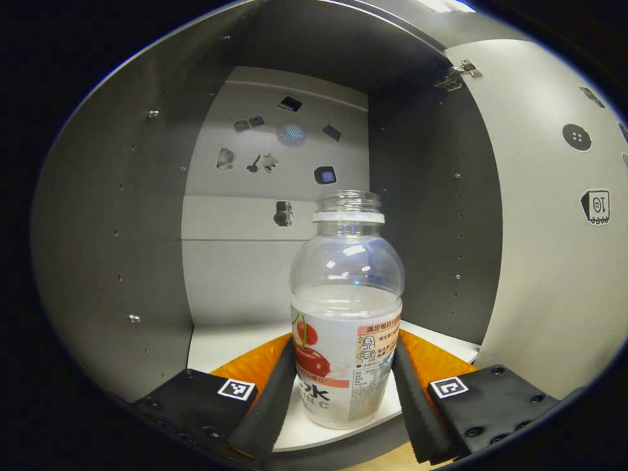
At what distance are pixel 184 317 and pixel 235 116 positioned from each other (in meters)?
0.407

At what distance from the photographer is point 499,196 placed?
0.186m

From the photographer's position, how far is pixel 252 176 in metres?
0.352

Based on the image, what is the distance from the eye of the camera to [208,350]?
234mm

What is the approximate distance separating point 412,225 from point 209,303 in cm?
39.9

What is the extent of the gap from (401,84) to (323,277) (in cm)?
51.7

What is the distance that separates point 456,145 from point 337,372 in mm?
355

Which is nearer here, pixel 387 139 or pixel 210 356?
pixel 210 356

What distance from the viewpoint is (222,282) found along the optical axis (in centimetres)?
33.0

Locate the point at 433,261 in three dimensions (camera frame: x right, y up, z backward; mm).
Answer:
(193, -49, -298)

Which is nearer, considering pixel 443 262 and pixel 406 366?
pixel 406 366

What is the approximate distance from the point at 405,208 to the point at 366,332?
1.083 feet

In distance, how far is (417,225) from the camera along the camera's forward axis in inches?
13.22

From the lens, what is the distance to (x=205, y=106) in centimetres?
26.3

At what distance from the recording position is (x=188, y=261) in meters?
0.303

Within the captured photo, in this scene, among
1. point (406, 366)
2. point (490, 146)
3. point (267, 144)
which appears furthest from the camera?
point (267, 144)

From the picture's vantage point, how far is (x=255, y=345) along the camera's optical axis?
0.894 ft

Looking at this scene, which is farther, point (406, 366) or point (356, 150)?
point (356, 150)

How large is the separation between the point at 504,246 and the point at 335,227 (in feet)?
0.771

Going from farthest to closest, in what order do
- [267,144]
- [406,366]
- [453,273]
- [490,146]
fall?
[267,144] > [453,273] > [490,146] > [406,366]

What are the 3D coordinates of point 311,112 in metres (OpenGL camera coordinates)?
(-0.017, 0.307, -0.387)

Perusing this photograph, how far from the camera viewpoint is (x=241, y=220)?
33.9 cm

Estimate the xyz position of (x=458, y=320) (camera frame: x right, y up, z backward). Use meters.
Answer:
(0.214, -0.149, -0.236)
